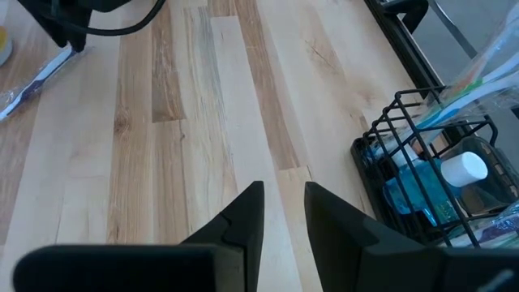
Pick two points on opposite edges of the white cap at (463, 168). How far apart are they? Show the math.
Physical size ~ 2.2 cm
Endpoints: (458, 155), (469, 183)
Size in pixels = sqrt((469 - 458)**2 + (183 - 155)**2) = 30 px
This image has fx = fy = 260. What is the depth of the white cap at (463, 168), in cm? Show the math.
Distance from the camera = focal length * physical size / size in pixels = 260 * 2.2 / 30 = 19.1 cm
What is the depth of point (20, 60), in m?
0.343
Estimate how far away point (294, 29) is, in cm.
40.8
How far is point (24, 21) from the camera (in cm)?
37.6
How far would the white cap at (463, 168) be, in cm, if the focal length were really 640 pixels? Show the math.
Distance from the camera = focal length * physical size / size in pixels = 640 * 2.2 / 30 = 46.9 cm
